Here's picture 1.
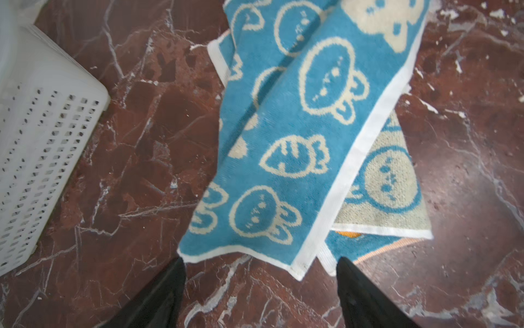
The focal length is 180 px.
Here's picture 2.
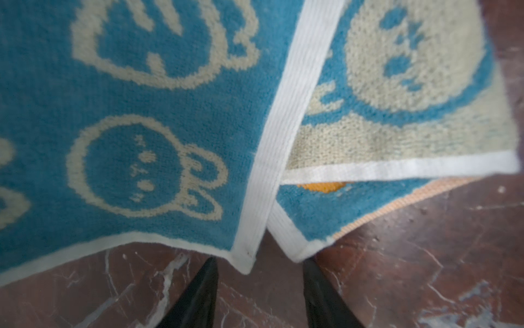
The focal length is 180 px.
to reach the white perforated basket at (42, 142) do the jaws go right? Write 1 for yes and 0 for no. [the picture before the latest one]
0

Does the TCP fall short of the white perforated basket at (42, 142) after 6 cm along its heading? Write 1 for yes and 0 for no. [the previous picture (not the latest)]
1

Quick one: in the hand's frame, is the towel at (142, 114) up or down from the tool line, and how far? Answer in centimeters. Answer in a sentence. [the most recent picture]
Relative to where the jaws point in the wrist view, the towel at (142, 114) is 7.0 cm up.

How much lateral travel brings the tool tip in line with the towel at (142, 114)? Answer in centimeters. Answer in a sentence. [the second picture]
The left/right displacement of the towel at (142, 114) relative to the tool tip is 5.0 cm left.

